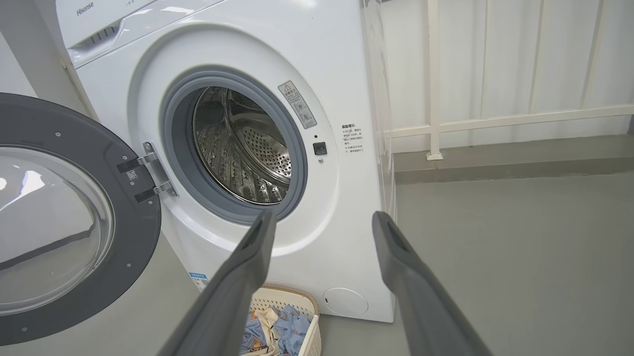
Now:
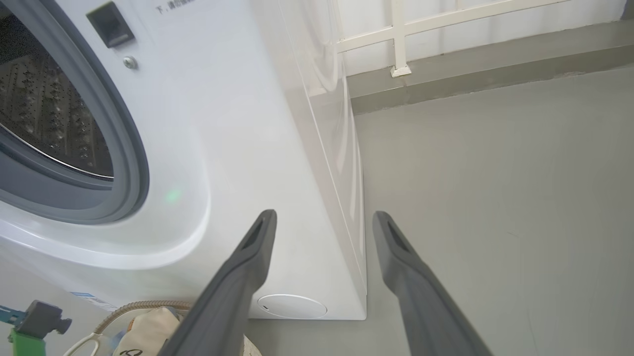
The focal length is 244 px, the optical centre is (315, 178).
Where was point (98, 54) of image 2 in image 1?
[308, 156]
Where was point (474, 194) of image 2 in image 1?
[483, 256]
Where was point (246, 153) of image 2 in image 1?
[356, 200]
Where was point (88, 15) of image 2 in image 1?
[313, 143]
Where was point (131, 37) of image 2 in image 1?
[325, 152]
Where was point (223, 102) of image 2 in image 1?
[355, 180]
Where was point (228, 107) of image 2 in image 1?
[356, 182]
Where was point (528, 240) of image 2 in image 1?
[517, 292]
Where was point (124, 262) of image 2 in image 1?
hidden
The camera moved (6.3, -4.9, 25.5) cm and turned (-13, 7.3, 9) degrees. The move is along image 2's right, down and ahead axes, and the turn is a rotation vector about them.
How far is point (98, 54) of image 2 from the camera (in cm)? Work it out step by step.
In image 1: (308, 156)
Lens distortion: too large to triangulate
Estimated depth ~ 15.4 cm
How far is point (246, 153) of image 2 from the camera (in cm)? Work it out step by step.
In image 1: (356, 200)
Lens distortion: small
With the camera's turn undone = (356, 200) rotated by (13, -7.3, -9) degrees = (323, 140)
Parallax in x = 323 - 246 = 77 px
Pixels from centre = 323 - 315 = 8 px
Depth = (focal length * move right - pixels from centre * move ahead) / parallax = (244 * 6.3 - 8 * 25.5) / 77 = (1537.2 - 204) / 77 = 1333.2 / 77 = 17.3 cm
